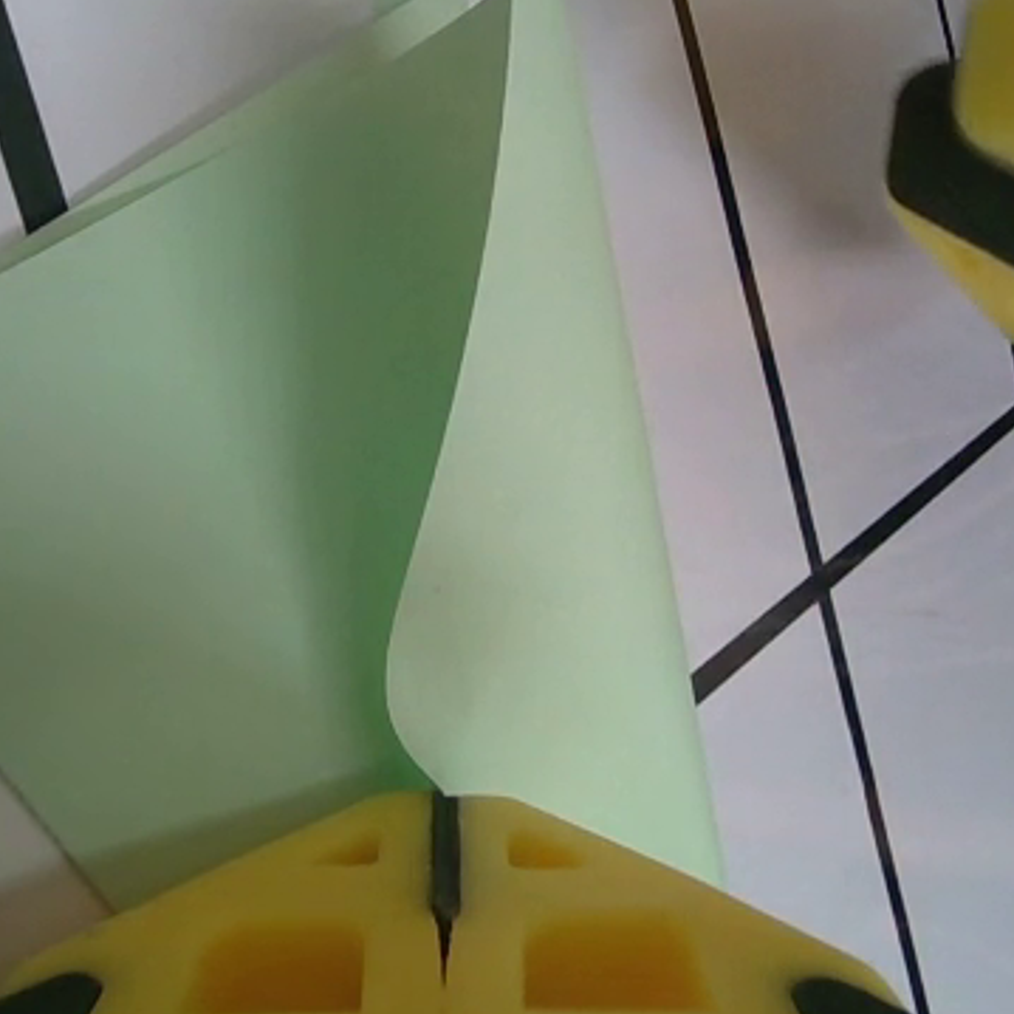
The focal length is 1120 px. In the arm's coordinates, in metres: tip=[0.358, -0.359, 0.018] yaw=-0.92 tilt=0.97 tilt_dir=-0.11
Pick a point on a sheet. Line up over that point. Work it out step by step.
Sheet: at (153, 526)
Where the gripper would land: (378, 842)
Error right in the image ≈ -0.025 m
Error up in the image ≈ 0.027 m
Image right, in the arm's axes = (cos(yaw), sin(yaw)) = (cos(-0.92), sin(-0.92)) = (0.606, -0.796)
Image up, in the arm's axes = (-sin(yaw), cos(yaw)) = (0.796, 0.606)
Move = error right · image right + error up · image up = -0.025 · (0.606, -0.796) + 0.027 · (0.796, 0.606) = (0.006, 0.036) m
New position = tip + move = (0.358, -0.359) + (0.006, 0.036) = (0.364, -0.323) m
Length of the move = √(0.006² + 0.036²) = 0.036 m
Lined up before the move (within 0.02 m)? 0.036 ≥ 0.02, so no
